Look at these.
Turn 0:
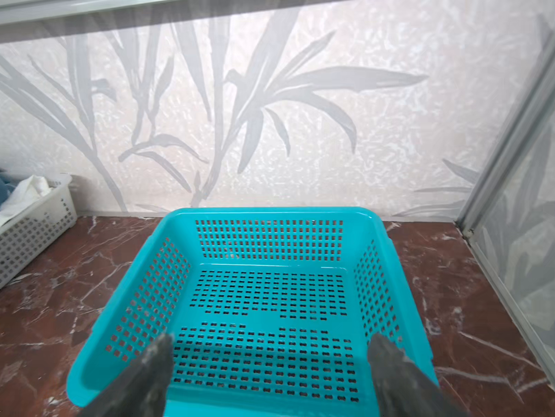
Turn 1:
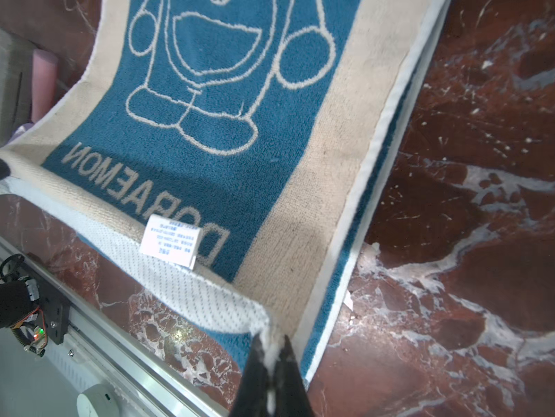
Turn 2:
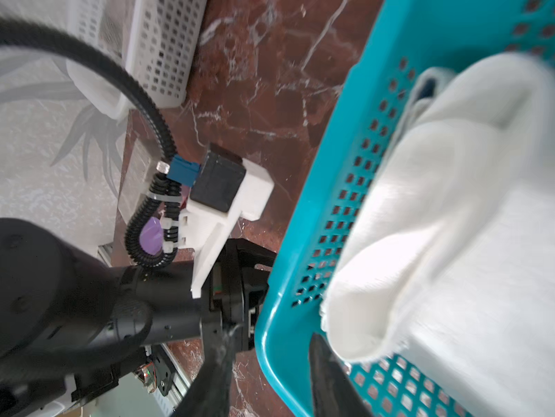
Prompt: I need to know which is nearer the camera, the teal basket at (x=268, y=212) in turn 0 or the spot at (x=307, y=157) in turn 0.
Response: The teal basket at (x=268, y=212) in turn 0

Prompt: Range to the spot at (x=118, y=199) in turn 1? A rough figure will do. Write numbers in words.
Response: One hundred eighty-eight millimetres

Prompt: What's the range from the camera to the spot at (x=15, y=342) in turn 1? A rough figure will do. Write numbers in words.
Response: Four hundred thirty-one millimetres

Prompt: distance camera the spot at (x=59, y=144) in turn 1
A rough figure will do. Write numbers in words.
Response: Two hundred thirty-three millimetres

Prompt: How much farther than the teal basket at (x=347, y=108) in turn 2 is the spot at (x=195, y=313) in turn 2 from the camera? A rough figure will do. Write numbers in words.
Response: Thirty-three millimetres

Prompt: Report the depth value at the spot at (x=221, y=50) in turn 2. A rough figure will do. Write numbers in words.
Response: Three hundred thirty-two millimetres

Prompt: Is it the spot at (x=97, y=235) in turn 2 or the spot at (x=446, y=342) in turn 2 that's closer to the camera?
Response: The spot at (x=446, y=342) in turn 2

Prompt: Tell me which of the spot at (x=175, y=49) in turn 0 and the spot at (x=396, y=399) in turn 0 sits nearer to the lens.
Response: The spot at (x=396, y=399) in turn 0

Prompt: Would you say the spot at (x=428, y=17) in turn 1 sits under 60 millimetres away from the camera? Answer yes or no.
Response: No

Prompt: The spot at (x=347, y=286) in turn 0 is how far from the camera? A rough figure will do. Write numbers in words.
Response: Three hundred ninety-one millimetres

